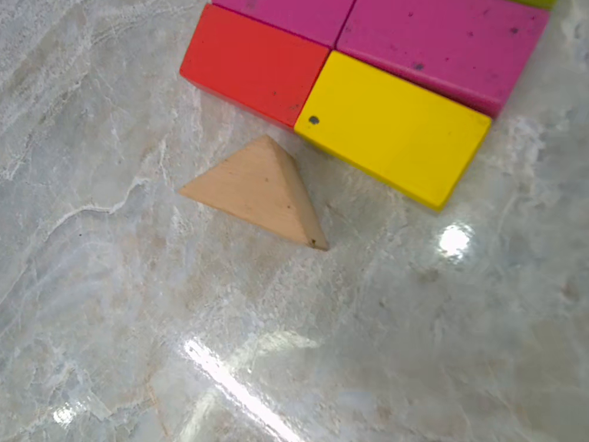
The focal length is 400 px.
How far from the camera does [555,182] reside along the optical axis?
141 millimetres

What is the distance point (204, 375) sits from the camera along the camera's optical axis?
17.2 centimetres

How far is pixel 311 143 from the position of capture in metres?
0.170

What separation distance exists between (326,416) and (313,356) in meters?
0.023

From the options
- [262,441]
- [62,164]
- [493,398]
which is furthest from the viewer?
[62,164]

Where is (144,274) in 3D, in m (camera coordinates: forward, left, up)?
(0.188, 0.074, -0.025)

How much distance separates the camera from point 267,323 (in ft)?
0.544

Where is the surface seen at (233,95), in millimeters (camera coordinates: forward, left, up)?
(167, 26, 47)

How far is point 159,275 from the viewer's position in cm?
18.6

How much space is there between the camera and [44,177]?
8.52 inches

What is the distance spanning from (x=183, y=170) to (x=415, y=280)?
11.4cm

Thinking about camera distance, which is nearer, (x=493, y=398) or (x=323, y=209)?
(x=493, y=398)

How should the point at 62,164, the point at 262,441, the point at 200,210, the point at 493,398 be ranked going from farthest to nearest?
the point at 62,164 → the point at 200,210 → the point at 262,441 → the point at 493,398

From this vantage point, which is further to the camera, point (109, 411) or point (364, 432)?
point (109, 411)

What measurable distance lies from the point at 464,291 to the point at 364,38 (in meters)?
0.092

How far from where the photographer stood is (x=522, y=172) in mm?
144

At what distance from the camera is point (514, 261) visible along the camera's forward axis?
14.1 centimetres

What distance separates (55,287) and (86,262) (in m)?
0.025

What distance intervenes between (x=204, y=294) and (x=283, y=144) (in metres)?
0.071

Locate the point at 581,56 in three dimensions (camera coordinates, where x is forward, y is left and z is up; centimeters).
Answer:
(14.4, -9.4, 5.0)

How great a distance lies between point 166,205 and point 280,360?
3.42 inches

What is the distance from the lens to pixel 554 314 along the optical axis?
0.443 feet

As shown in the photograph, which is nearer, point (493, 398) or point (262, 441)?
point (493, 398)
